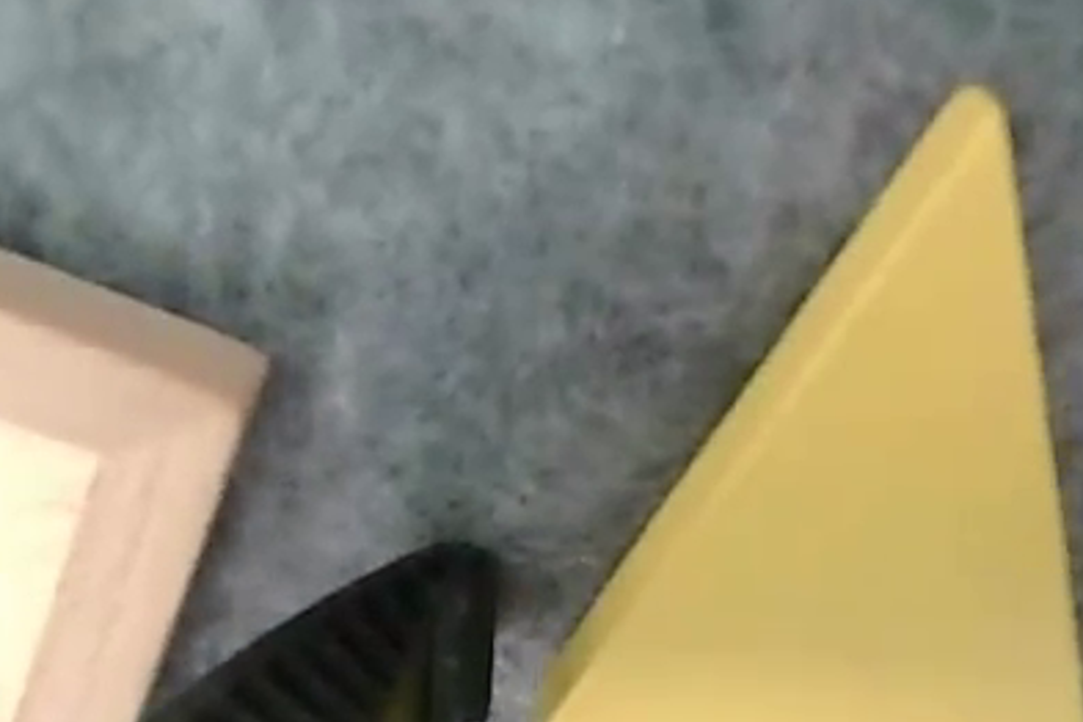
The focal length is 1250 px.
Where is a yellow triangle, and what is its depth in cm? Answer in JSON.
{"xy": [866, 571], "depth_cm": 10.9}
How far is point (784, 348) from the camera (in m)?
0.105
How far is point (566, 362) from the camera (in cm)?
11.2
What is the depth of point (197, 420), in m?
0.102
